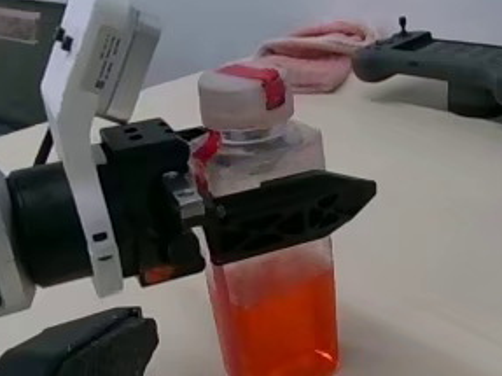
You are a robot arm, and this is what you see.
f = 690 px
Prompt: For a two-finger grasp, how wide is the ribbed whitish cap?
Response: 1.4 in

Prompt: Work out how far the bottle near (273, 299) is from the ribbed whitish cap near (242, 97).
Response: 3.7 in

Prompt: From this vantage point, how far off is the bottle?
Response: 12.4 in

